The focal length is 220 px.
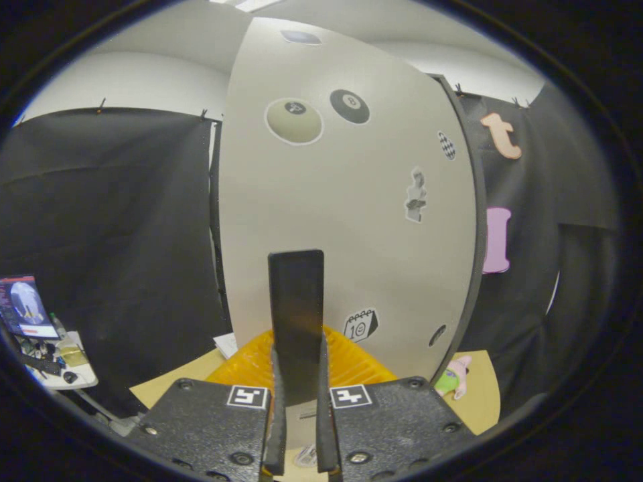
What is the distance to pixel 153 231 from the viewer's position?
0.827 meters

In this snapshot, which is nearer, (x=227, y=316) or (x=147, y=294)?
(x=147, y=294)

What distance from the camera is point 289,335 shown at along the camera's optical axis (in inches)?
4.50

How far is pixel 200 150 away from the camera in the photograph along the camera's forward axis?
1.005 metres

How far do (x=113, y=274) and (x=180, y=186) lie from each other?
0.645 meters

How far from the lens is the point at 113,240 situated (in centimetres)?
63.9

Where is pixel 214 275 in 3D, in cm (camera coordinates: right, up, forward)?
(-63.4, -23.8, 116.4)

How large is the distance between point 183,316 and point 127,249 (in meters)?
0.537

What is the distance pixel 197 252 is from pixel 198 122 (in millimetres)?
904

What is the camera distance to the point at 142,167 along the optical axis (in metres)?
0.715

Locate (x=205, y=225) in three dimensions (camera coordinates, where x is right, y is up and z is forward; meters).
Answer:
(-0.658, 0.107, 1.110)

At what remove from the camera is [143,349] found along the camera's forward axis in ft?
2.305

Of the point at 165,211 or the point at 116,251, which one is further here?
the point at 165,211

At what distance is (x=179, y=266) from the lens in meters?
0.970

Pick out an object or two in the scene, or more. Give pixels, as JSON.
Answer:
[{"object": "tan table", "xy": [158, 389]}, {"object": "screen", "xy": [23, 306]}, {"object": "dark flat handle", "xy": [296, 314]}, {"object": "cabinet door", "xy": [343, 221]}]

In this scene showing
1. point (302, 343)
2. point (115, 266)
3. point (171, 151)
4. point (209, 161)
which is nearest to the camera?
point (302, 343)

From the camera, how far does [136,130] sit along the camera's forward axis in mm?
616

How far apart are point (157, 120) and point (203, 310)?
1.302 meters
